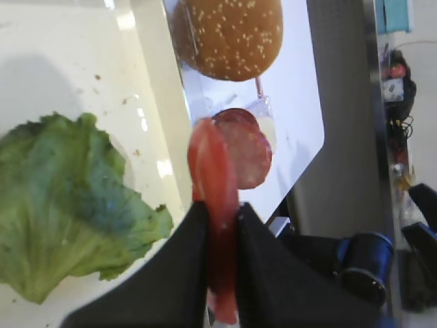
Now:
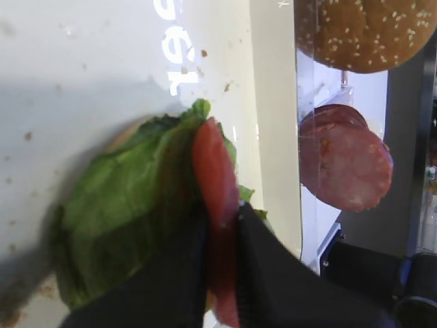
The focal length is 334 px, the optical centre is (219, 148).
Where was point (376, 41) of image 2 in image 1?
[237, 56]
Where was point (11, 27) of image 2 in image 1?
out of view
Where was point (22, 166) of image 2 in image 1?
out of view
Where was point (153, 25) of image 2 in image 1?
[50, 62]
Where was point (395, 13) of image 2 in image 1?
[244, 35]
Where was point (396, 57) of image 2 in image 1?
[256, 66]
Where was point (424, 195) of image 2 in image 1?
[393, 191]
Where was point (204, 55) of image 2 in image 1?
[98, 78]
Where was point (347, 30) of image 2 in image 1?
[215, 51]
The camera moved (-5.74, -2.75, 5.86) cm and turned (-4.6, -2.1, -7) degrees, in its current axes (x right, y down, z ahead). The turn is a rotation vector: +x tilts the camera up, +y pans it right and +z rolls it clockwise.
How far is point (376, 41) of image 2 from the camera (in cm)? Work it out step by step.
Same point in image 1: (237, 56)
Lens distortion: small
Corrected for the turn = (237, 56) rotated by (4.6, 2.1, 7) degrees = (263, 30)
Shift in x = 263 - 376 = -113 px
Pixels from centre = 263 - 219 = 44 px
Depth = (focal length · move right - pixels from centre · move ahead) / shift = (334 · (-5.74) - 44 · 5.86) / (-113) = (-1917.16 - 257.84) / (-113) = -2175 / (-113) = 19.2 cm
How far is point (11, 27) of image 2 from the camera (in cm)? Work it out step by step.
Same point in image 1: out of view, so can't triangulate
Depth by eye ≈ 9.5 cm
